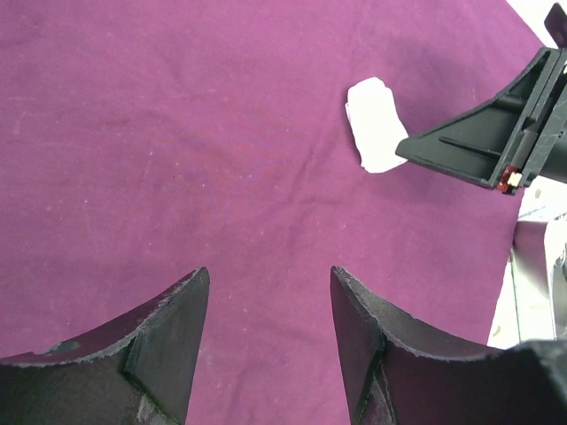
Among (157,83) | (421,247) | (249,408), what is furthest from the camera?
(421,247)

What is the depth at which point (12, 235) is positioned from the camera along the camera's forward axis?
0.199m

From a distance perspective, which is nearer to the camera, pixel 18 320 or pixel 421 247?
pixel 18 320

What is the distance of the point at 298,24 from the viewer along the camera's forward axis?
280 millimetres

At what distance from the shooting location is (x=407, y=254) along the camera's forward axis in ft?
1.131

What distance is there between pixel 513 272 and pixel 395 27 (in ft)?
1.091

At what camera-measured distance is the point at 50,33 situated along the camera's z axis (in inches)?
8.05

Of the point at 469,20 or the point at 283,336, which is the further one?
the point at 469,20

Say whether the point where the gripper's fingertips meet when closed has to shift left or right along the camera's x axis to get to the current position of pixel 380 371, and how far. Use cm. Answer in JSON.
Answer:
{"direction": "right", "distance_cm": 2.8}

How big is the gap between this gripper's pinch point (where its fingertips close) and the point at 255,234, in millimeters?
123

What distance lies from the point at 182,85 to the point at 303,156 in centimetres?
10.6

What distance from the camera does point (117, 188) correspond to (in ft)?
0.734

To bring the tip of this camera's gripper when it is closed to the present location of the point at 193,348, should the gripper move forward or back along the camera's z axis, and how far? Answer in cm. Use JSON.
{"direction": "back", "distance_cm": 2.7}

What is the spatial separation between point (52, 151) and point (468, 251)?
1.309 ft

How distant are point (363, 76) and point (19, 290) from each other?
12.01 inches

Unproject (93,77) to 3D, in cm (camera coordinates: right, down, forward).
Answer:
(-12.4, -8.7, 21.5)

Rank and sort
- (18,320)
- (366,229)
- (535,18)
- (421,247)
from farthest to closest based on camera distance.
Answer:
(535,18) > (421,247) > (366,229) > (18,320)

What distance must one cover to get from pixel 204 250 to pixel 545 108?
0.856 feet

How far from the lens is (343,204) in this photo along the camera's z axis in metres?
0.307

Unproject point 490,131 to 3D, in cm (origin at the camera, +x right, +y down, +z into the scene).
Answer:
(15.0, -6.3, 25.6)

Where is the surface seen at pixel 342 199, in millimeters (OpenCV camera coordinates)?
(47, -14, 306)

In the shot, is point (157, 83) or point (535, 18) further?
point (535, 18)

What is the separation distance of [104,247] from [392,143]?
0.253m

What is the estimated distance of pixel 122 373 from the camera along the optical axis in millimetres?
68

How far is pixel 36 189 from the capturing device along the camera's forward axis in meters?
0.204

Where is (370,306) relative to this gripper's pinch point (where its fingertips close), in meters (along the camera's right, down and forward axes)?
(0.031, 0.002, -0.050)

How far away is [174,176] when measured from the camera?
0.788 feet
